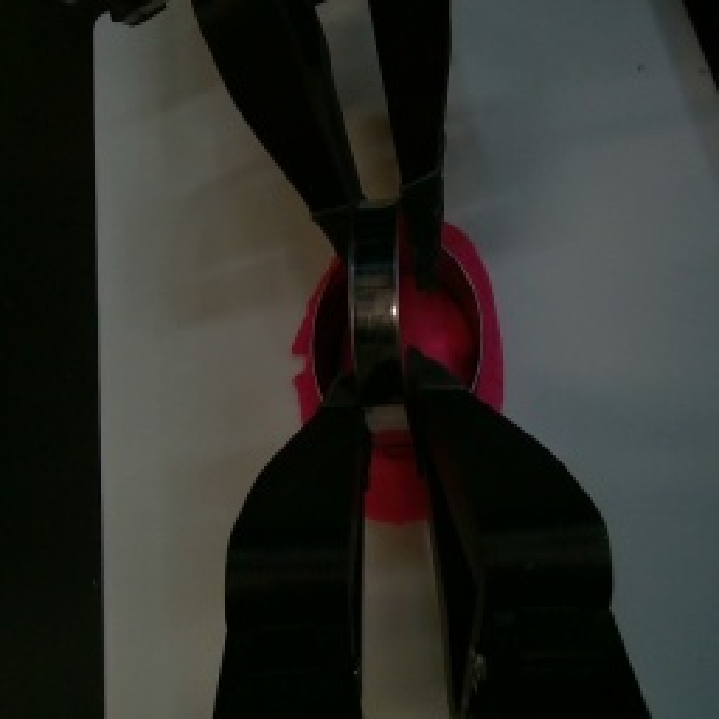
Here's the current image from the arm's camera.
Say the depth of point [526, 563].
About 0.070 metres from the camera.
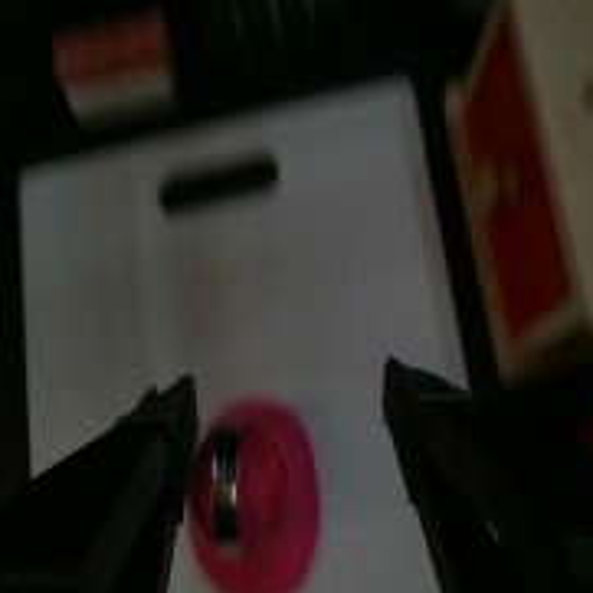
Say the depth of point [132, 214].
About 0.371 metres from the camera.
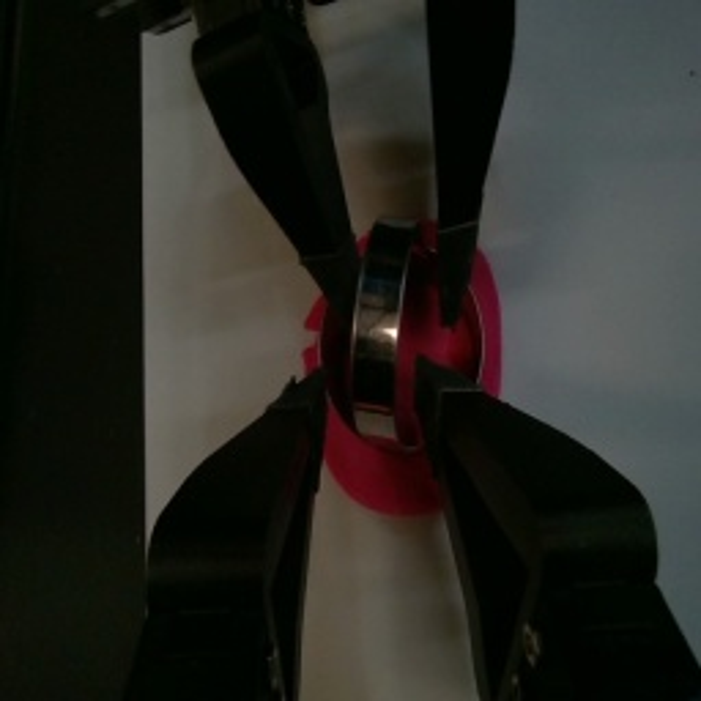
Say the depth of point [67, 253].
About 0.197 metres from the camera.
